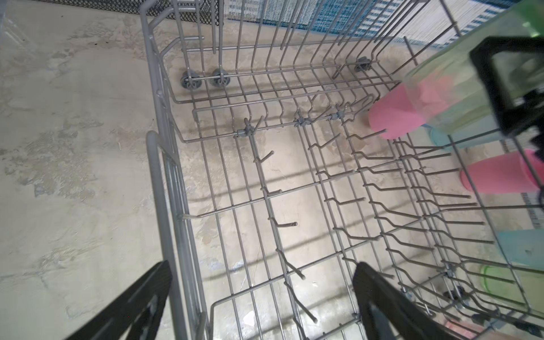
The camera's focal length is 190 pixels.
Dragging the pink cup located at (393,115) to the right in the image: away from the centre or toward the centre? Answer: Away from the centre
Which direction, left or right, would you tug the pink cup to get it nearer the middle of the image? Answer: Left
